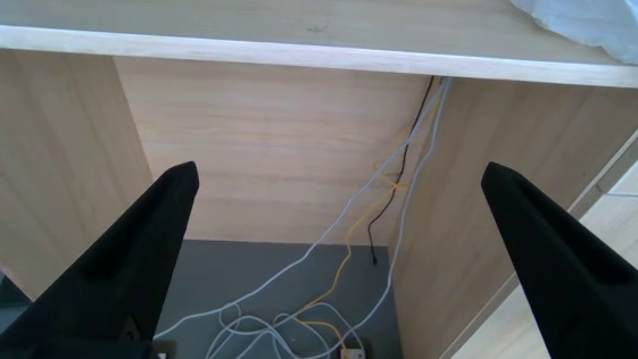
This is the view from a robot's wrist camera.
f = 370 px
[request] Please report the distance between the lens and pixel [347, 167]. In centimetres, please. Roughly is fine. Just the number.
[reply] 108
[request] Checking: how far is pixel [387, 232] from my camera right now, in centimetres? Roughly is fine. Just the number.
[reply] 126
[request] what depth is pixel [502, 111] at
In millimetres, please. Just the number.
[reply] 676
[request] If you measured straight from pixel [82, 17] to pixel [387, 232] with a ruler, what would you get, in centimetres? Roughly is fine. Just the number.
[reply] 110
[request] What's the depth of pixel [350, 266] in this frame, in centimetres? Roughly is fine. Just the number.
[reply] 127
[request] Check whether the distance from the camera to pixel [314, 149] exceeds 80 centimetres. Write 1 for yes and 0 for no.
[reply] 1
